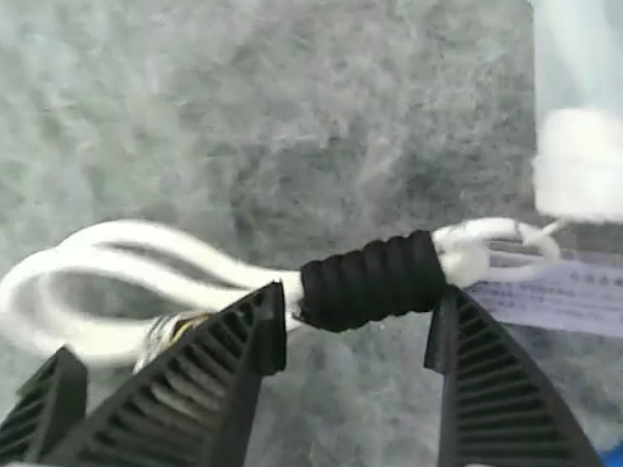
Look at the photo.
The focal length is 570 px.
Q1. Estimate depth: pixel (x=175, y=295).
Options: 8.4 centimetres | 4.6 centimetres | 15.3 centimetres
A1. 15.3 centimetres

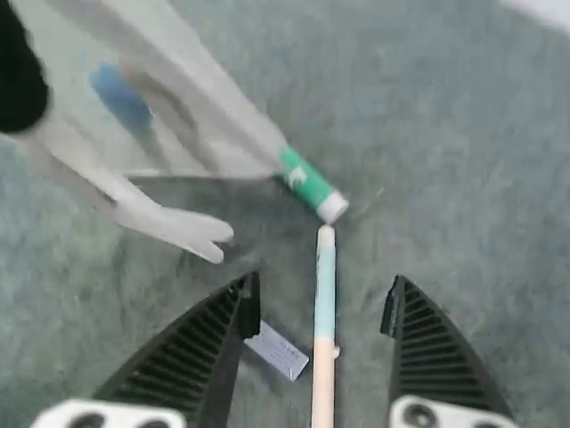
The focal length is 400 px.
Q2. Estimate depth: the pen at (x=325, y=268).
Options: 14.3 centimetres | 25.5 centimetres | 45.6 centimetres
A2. 25.5 centimetres

